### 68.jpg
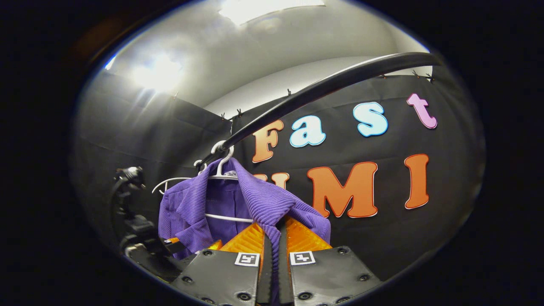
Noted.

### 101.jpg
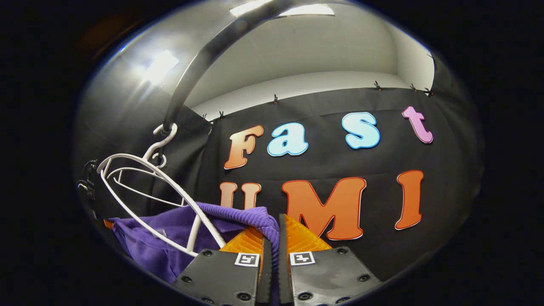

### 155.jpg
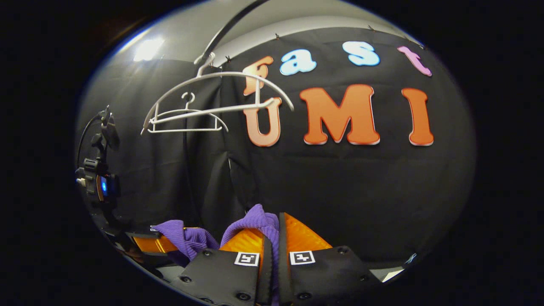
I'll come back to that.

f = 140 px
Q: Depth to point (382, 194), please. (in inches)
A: 18.4 inches.
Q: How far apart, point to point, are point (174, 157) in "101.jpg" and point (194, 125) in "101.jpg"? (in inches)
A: 16.0 inches.
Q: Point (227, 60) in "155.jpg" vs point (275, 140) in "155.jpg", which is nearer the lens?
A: Point (275, 140) in "155.jpg".
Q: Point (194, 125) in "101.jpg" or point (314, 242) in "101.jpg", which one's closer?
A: Point (314, 242) in "101.jpg".
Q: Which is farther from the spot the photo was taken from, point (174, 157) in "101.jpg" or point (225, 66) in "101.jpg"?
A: Point (225, 66) in "101.jpg".
